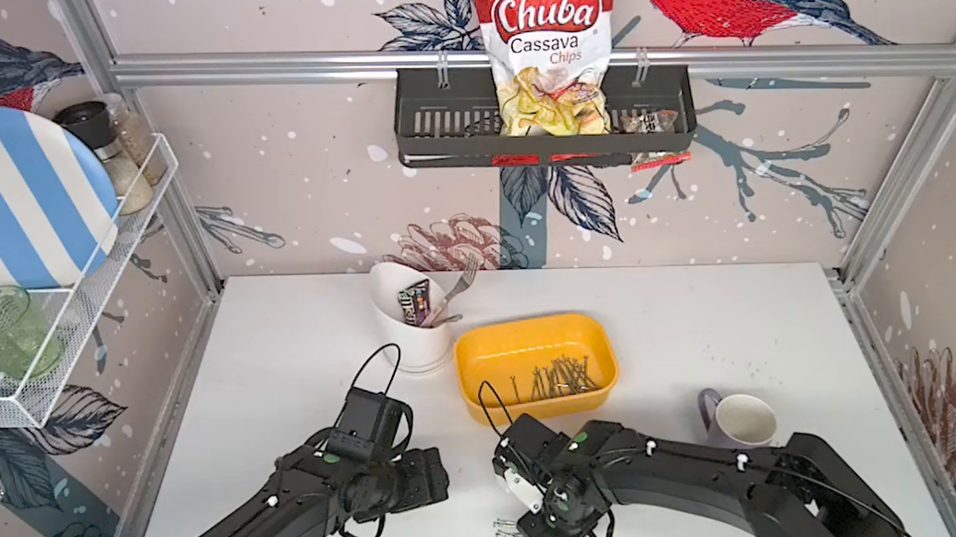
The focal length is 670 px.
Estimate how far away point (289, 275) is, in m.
1.25
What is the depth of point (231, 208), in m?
1.17
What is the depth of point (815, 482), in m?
0.51
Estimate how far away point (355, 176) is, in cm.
113.7
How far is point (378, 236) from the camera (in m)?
1.22
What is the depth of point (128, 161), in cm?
85.7
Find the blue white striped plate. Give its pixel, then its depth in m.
(11, 199), 0.742 m
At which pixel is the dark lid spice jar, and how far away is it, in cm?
(94, 122), 80.4 cm
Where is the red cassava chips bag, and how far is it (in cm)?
(545, 15), 81.3 cm
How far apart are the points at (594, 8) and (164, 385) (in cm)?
90.6
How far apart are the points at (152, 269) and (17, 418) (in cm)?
50.0
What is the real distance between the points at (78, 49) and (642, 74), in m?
0.77
